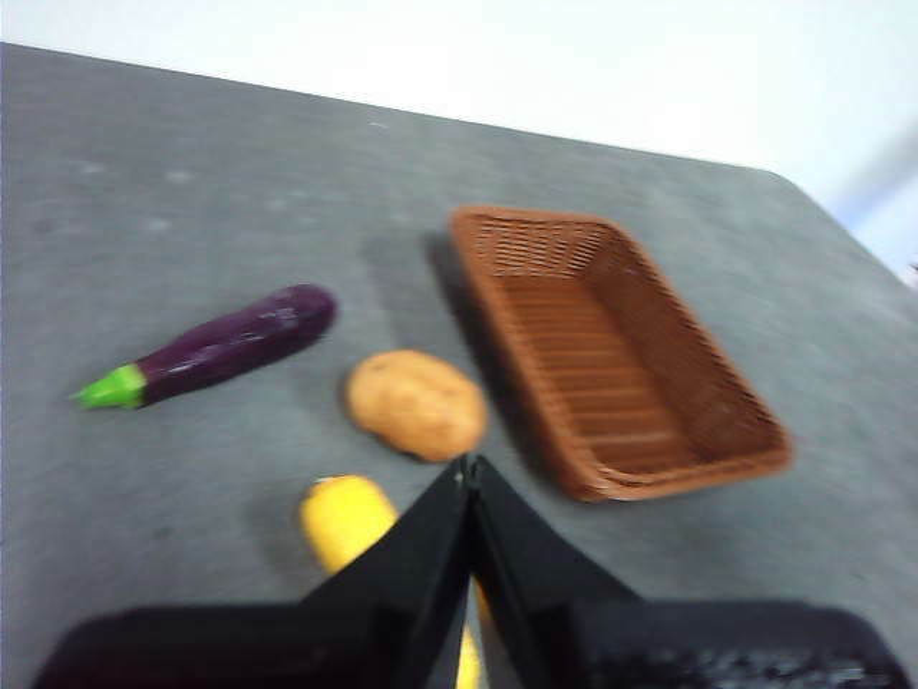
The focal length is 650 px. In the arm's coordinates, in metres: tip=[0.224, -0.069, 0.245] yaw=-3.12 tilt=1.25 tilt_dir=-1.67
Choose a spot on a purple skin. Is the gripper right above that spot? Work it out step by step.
Purple skin: pixel (284, 322)
Going straight down, the gripper lands: below the picture
Offset right in the picture ≈ -0.064 m
Offset up in the picture ≈ 0.252 m
Picture right, in the arm's axes = (cos(yaw), sin(yaw)) = (cos(-3.12), sin(-3.12)) = (-1.000, -0.022)
Picture up, in the arm's axes = (-sin(yaw), cos(yaw)) = (0.022, -1.000)
Move = offset right × picture right + offset up × picture up = -0.064 × (-1.000, -0.022) + 0.252 × (0.022, -1.000) = (0.070, -0.251) m
Target = tip + move = (0.224, -0.069) + (0.070, -0.251) = (0.294, -0.320) m
Distance to move = √(0.070² + (-0.251)²) = 0.261 m
Lined up (within 0.02 m)? 0.261 ≥ 0.02, so no
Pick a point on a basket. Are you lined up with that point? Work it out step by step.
Basket: pixel (641, 412)
Going straight down, the gripper lands: below the picture
Offset right in the picture ≈ 0.227 m
Offset up in the picture ≈ 0.291 m
Picture right, in the arm's axes = (cos(yaw), sin(yaw)) = (cos(-3.12), sin(-3.12)) = (-1.000, -0.022)
Picture up, in the arm's axes = (-sin(yaw), cos(yaw)) = (0.022, -1.000)
Move = offset right × picture right + offset up × picture up = 0.227 × (-1.000, -0.022) + 0.291 × (0.022, -1.000) = (-0.221, -0.296) m
Target = tip + move = (0.224, -0.069) + (-0.221, -0.296) = (0.003, -0.365) m
Distance to move = √((-0.221)² + (-0.296)²) = 0.369 m
Lined up (within 0.02 m)? 0.369 ≥ 0.02, so no
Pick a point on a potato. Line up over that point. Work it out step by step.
Potato: pixel (409, 398)
Going straight down, the gripper lands: below the picture
Offset right in the picture ≈ 0.022 m
Offset up in the picture ≈ 0.199 m
Picture right, in the arm's axes = (cos(yaw), sin(yaw)) = (cos(-3.12), sin(-3.12)) = (-1.000, -0.022)
Picture up, in the arm's axes = (-sin(yaw), cos(yaw)) = (0.022, -1.000)
Move = offset right × picture right + offset up × picture up = 0.022 × (-1.000, -0.022) + 0.199 × (0.022, -1.000) = (-0.018, -0.199) m
Target = tip + move = (0.224, -0.069) + (-0.018, -0.199) = (0.206, -0.268) m
Distance to move = √((-0.018)² + (-0.199)²) = 0.200 m
Lined up before the move (within 0.02 m)? 0.200 ≥ 0.02, so no
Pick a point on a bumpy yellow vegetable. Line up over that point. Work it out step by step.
Bumpy yellow vegetable: pixel (346, 513)
Going straight down, the gripper lands: below the picture
Offset right in the picture ≈ -0.003 m
Offset up in the picture ≈ 0.118 m
Picture right, in the arm's axes = (cos(yaw), sin(yaw)) = (cos(-3.12), sin(-3.12)) = (-1.000, -0.022)
Picture up, in the arm's axes = (-sin(yaw), cos(yaw)) = (0.022, -1.000)
Move = offset right × picture right + offset up × picture up = -0.003 × (-1.000, -0.022) + 0.118 × (0.022, -1.000) = (0.006, -0.118) m
Target = tip + move = (0.224, -0.069) + (0.006, -0.118) = (0.230, -0.187) m
Distance to move = √(0.006² + (-0.118)²) = 0.118 m
Lined up before the move (within 0.02 m)? 0.118 ≥ 0.02, so no
